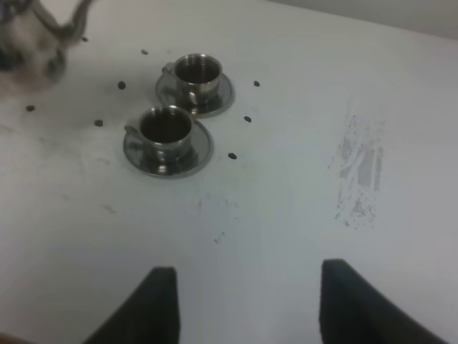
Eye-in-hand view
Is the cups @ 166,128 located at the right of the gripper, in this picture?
No
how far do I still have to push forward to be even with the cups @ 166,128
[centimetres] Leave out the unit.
35.3
